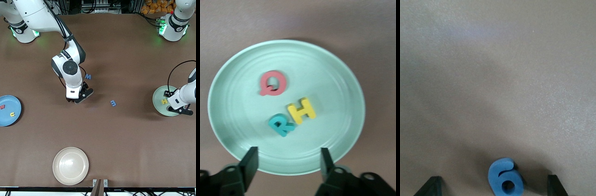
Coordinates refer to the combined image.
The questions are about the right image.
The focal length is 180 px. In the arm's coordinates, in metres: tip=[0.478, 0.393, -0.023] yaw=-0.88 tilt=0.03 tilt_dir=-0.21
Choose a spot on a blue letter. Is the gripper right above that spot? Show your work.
Blue letter: pixel (506, 182)
Where the gripper would land: (495, 177)
Error right in the picture ≈ 0.010 m
Error up in the picture ≈ 0.006 m (measured parallel to the ground, though from here the point appears below the landing spot)
Picture right, in the arm's axes = (cos(yaw), sin(yaw)) = (cos(-0.88), sin(-0.88)) = (0.637, -0.771)
Picture up, in the arm's axes = (-sin(yaw), cos(yaw)) = (0.771, 0.637)
Move = error right · picture right + error up · picture up = 0.010 · (0.637, -0.771) + 0.006 · (0.771, 0.637) = (0.011, -0.004) m
Target = tip + move = (0.478, 0.393) + (0.011, -0.004) = (0.489, 0.389) m
Length of the move = √(0.011² + (-0.004)²) = 0.012 m
Lined up (within 0.02 m)? 0.012 < 0.02, so yes
